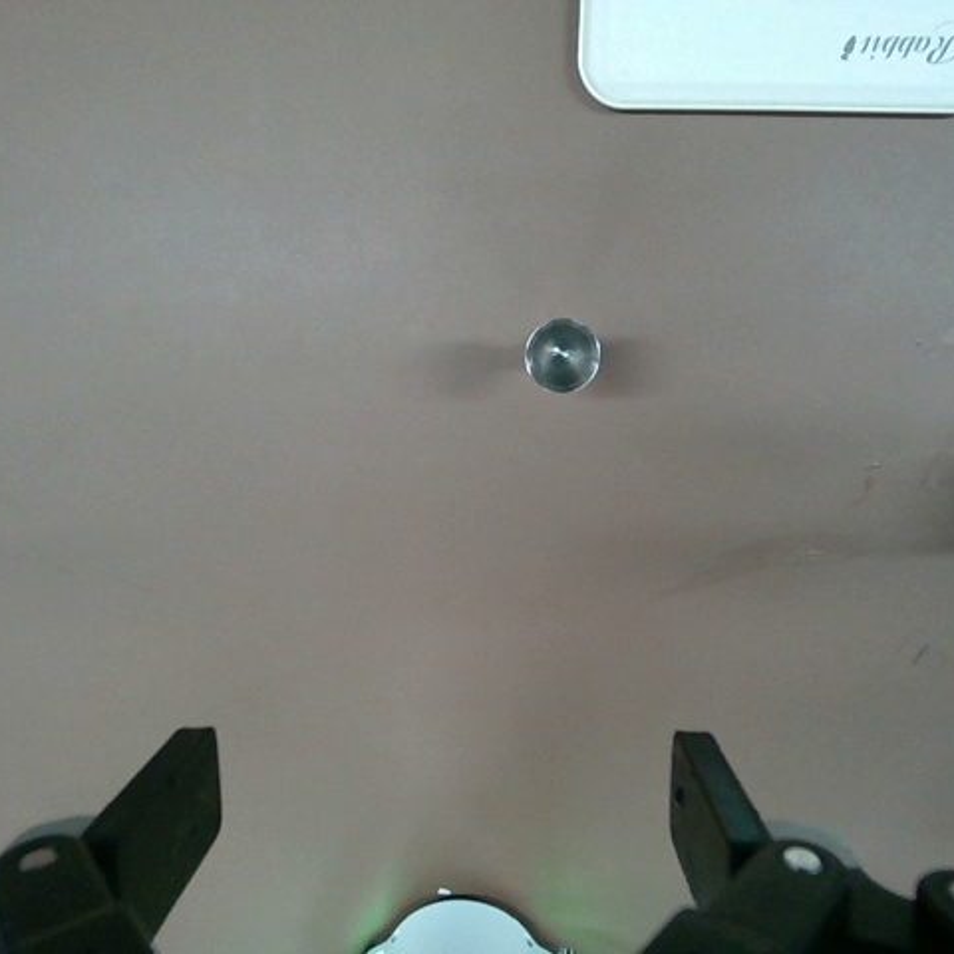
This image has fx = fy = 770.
Figure out the three-component gripper-frame offset to the metal cup at (563, 352).
[A] left: 5.6cm, down: 11.9cm, forward: 35.3cm
[B] left: 5.6cm, up: 11.9cm, forward: 35.3cm
[C] right: 5.6cm, up: 11.9cm, forward: 35.3cm
[D] right: 5.6cm, down: 11.9cm, forward: 35.3cm
[C]
